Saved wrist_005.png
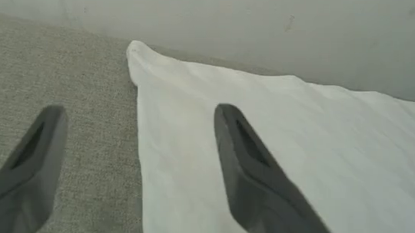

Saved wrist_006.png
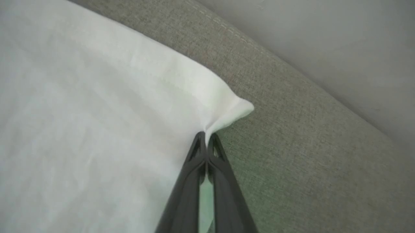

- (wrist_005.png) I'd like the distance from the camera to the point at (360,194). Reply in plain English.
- The point at (360,194) sits 23.1 centimetres from the camera.
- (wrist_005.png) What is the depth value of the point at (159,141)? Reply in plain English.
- Measured from the camera, the point at (159,141) is 21.5 centimetres away.
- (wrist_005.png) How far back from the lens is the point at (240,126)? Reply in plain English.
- From where the picture was taken, the point at (240,126) is about 10.0 centimetres away.
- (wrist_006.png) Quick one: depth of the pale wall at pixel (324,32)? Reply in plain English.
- The pale wall at pixel (324,32) sits 16.6 centimetres from the camera.
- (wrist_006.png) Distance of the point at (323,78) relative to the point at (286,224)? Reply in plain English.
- The estimated distance from the point at (323,78) to the point at (286,224) is 21.0 centimetres.
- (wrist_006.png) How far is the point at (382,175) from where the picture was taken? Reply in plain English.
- The camera sees the point at (382,175) at a depth of 13.5 centimetres.
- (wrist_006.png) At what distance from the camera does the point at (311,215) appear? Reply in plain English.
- Looking through the camera, the point at (311,215) is about 11.0 centimetres away.
